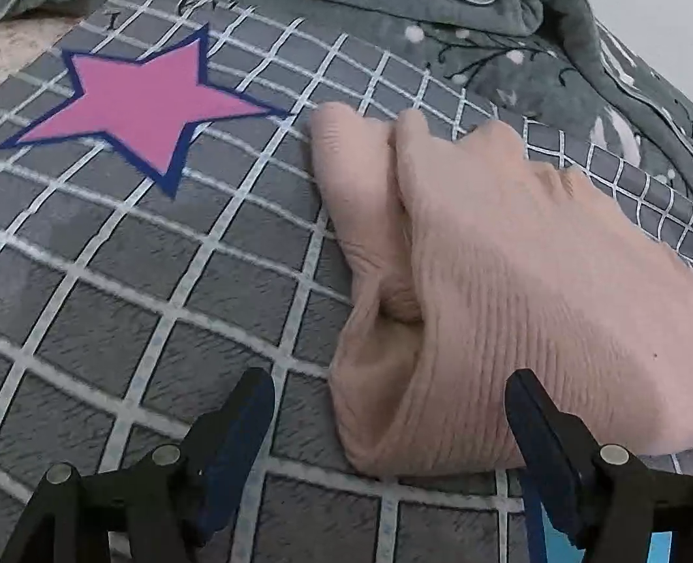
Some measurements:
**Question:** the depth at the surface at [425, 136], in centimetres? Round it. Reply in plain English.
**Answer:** The estimated depth of the surface at [425, 136] from the camera is 23 centimetres.

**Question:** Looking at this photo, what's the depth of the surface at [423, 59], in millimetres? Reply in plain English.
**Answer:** In this image, the depth of the surface at [423, 59] is roughly 353 millimetres.

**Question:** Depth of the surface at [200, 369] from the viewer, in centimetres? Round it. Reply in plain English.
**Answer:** In this image, the depth of the surface at [200, 369] is roughly 12 centimetres.

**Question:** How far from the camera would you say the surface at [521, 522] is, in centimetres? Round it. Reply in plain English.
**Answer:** The z-distance from the camera to the surface at [521, 522] is 12 centimetres.

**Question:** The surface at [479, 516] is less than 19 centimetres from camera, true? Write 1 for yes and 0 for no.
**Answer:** 1

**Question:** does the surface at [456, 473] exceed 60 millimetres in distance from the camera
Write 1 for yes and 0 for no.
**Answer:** 1

